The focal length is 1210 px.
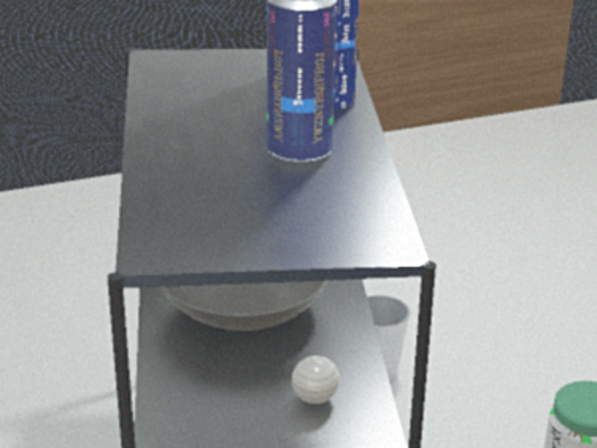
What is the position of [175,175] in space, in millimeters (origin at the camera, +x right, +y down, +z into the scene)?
(-95, -37, 959)

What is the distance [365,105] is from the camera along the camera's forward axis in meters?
1.084

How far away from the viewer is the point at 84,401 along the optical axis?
4.427ft

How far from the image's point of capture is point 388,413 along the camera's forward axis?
1007 mm

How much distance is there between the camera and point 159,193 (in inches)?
36.73

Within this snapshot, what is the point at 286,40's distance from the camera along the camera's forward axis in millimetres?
929

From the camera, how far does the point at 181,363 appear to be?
42.07 inches

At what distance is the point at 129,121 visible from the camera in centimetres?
104.4

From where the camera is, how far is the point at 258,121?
3.444ft

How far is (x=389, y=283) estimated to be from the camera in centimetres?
156.8
